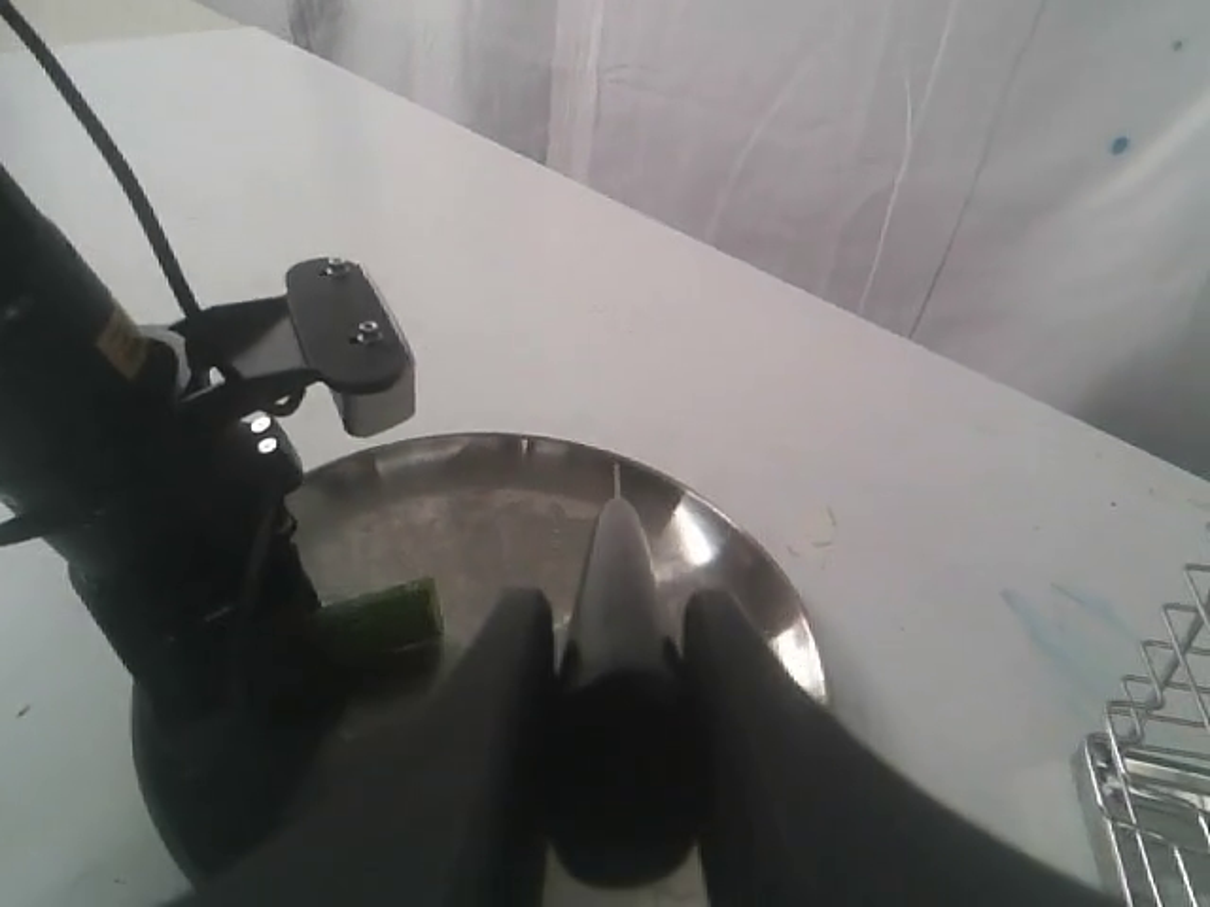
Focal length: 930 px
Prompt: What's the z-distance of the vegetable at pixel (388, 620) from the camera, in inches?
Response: 14.1

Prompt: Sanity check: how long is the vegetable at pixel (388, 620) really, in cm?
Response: 4.4

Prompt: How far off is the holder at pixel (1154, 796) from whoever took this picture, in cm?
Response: 38.5

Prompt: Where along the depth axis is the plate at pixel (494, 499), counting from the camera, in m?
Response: 0.444

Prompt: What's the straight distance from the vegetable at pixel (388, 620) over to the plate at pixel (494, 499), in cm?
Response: 9.9

